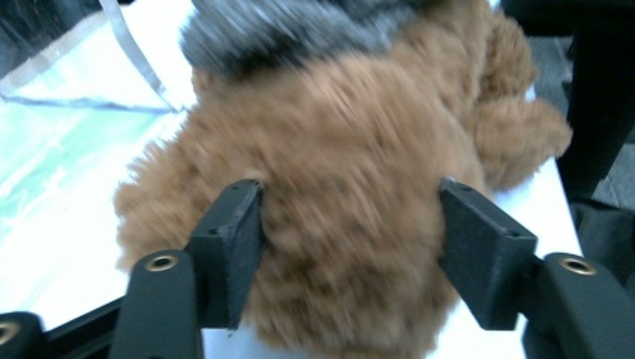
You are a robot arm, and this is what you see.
Tell me how far into the scene the point at (454,252) sits, measured from the camera.

9 centimetres.

If you measured straight from the point at (366,192) to the bear near (337,172) with a ruler, what would you get?

1 centimetre.

Give me the depth of the point at (366,192).

9 centimetres.

Give me the depth of the point at (280,141).

9 centimetres.

What's the depth of the point at (107,283) in this frame?

20 centimetres.

